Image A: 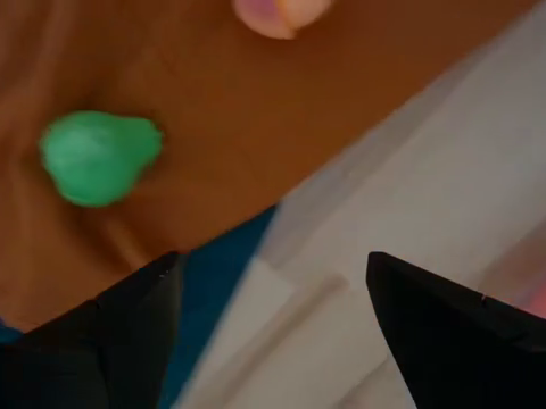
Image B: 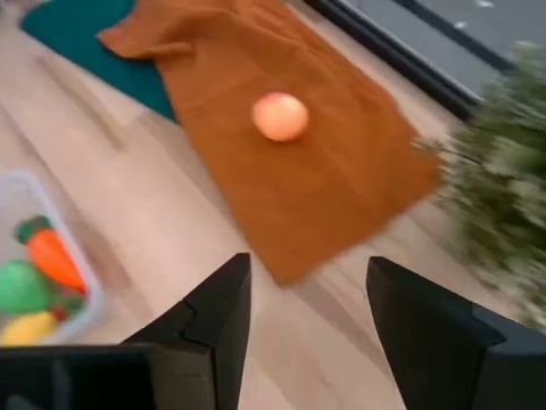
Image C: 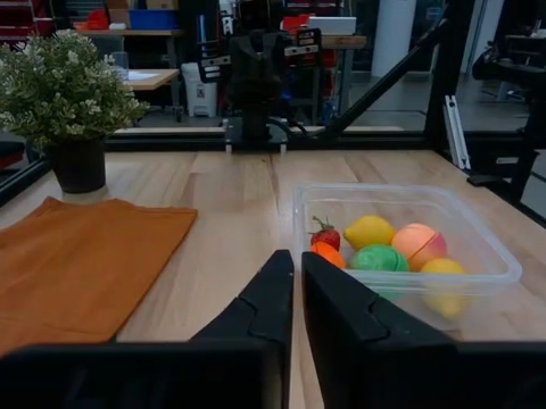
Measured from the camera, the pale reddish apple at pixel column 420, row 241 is 13.9 inches away.
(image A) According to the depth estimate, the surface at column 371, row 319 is 10.7 inches from the camera.
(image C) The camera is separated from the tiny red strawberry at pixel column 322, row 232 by 14.7 inches.
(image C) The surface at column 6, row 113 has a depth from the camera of 17.5 inches.
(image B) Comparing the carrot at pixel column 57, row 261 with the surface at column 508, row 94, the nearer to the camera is the surface at column 508, row 94.
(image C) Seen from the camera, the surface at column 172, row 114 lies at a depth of 172.2 inches.
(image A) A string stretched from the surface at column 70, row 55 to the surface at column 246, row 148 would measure 4.1 inches.
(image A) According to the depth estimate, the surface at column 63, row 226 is 8.0 inches from the camera.
